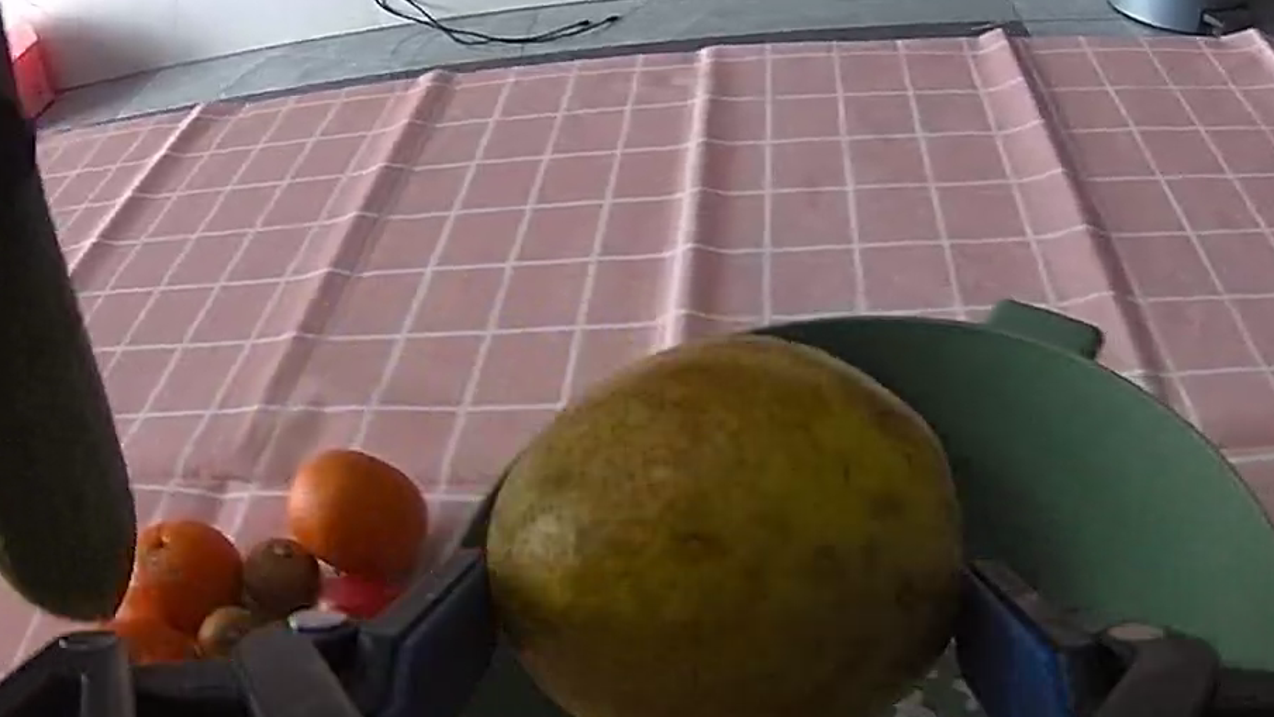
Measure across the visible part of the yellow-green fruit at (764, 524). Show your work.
Actual size ≈ 5.3 cm
Endpoints: (564, 710), (900, 399)
Apparent size = √((900 − 564)² + (710 − 399)²) = 458 px
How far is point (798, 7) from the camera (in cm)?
165.7
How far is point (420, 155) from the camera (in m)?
0.55
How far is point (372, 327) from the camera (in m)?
0.43
